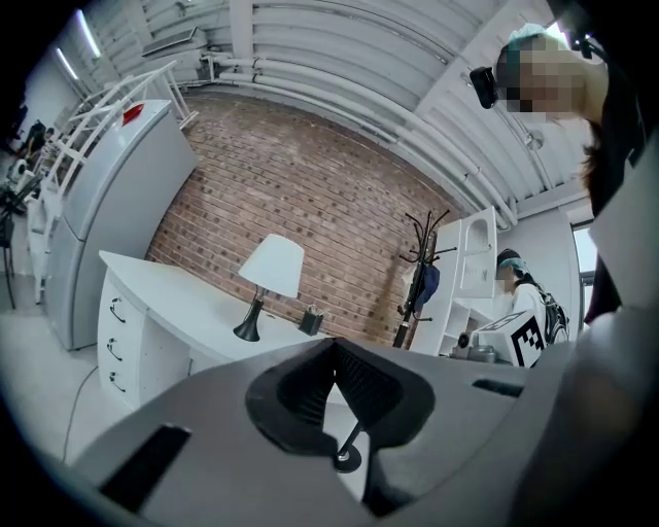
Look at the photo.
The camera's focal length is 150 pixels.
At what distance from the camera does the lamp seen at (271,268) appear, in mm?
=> 448
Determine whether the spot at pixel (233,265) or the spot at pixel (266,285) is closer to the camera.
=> spot at pixel (266,285)
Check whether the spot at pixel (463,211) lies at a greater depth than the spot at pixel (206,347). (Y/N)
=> Y.
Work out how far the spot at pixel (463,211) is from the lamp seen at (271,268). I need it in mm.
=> 2222
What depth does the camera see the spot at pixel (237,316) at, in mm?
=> 613
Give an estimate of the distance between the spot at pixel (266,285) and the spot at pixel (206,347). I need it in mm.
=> 241
